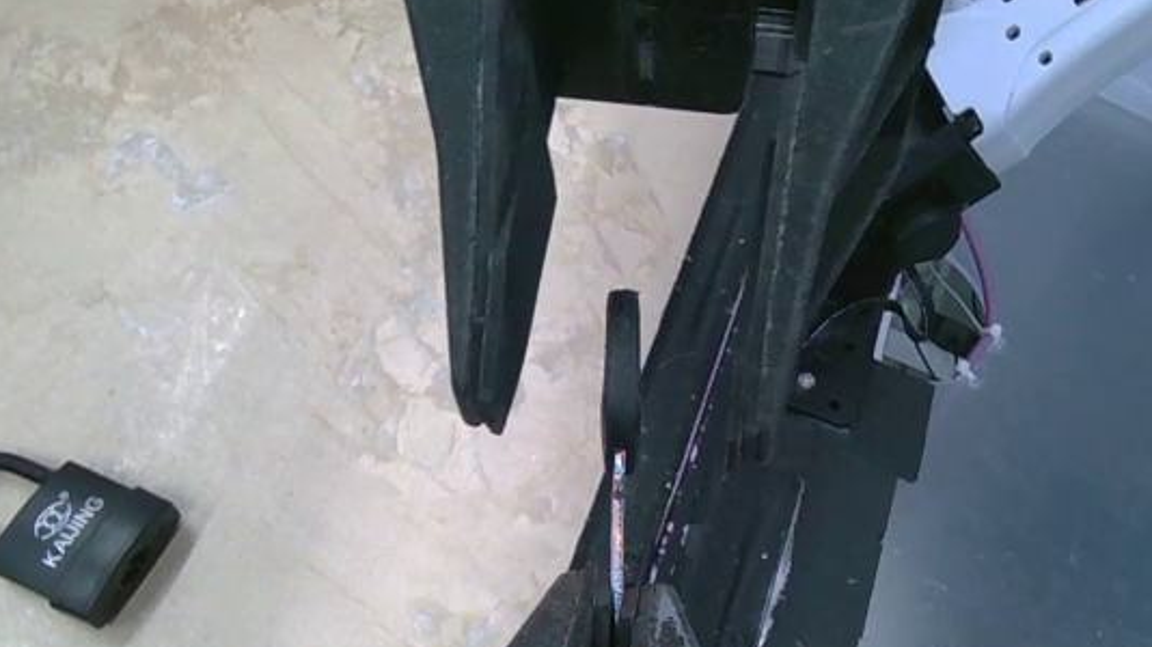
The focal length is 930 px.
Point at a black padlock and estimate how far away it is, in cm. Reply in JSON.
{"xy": [87, 535], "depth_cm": 37.0}
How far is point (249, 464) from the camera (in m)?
0.426
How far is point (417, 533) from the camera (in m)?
0.435
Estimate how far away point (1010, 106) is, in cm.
39.7
